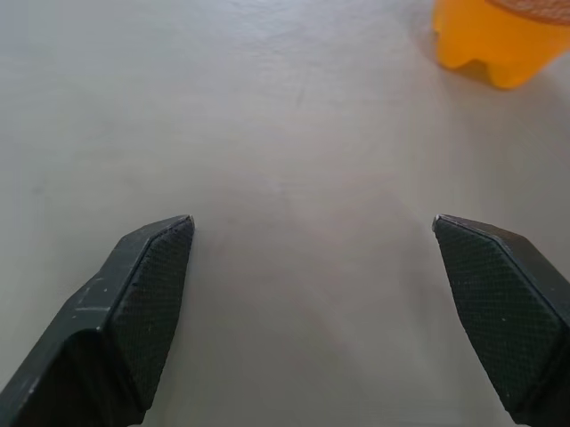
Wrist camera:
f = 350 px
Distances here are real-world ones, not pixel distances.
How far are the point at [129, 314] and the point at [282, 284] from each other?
Somewhere around 4.4 cm.

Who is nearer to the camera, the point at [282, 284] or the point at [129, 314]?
The point at [129, 314] is nearer the lens.

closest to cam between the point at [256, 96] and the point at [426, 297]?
The point at [426, 297] is the nearer one.

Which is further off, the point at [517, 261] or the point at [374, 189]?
The point at [374, 189] lies farther out.

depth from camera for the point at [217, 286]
The point at [217, 286] sits about 9.6 cm away.

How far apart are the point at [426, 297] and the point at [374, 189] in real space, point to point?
About 3.7 cm, straight-line.

